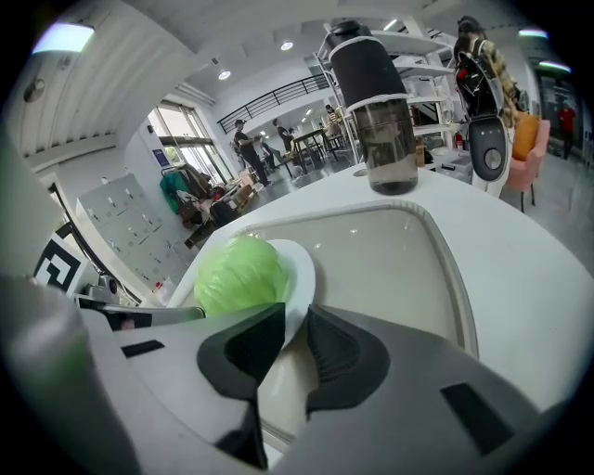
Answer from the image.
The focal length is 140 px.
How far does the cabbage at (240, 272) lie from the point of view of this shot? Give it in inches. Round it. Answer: 5 in
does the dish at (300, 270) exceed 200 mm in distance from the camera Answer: No
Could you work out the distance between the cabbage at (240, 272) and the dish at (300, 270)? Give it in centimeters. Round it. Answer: 6 cm
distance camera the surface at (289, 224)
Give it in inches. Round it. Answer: 10 in
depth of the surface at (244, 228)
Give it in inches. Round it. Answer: 13 in
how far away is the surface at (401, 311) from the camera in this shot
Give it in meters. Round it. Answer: 0.08 m
